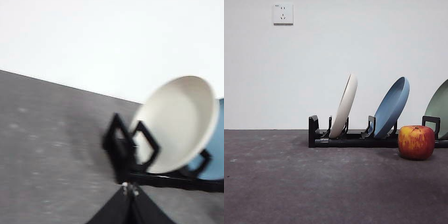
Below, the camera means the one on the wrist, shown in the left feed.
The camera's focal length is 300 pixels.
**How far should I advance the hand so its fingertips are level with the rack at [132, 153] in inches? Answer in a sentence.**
That'd be 13.4 inches.

